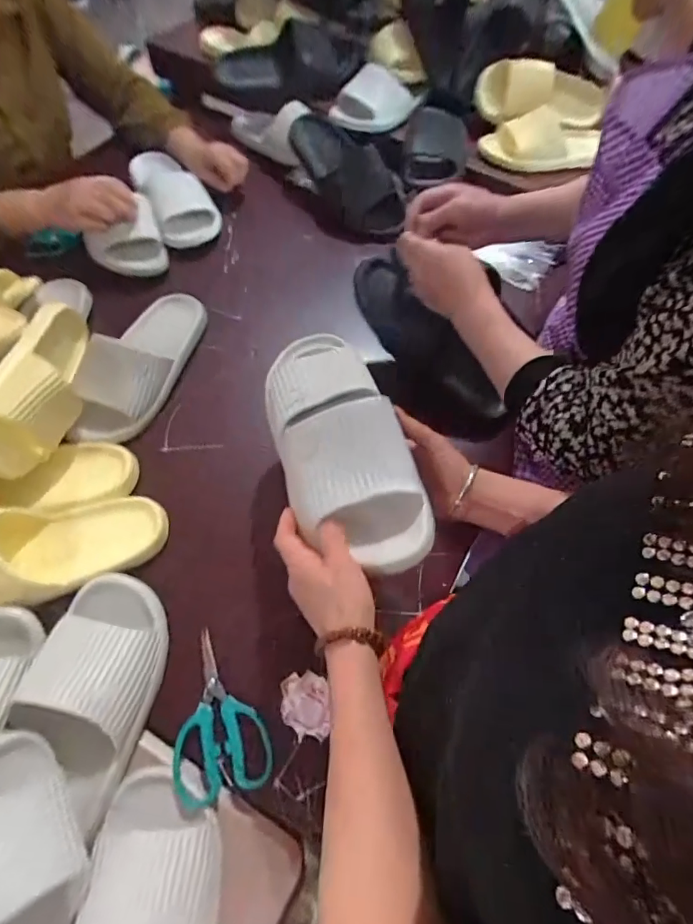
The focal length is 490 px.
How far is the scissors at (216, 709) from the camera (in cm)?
48.4
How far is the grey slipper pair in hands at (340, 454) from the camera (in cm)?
46.1
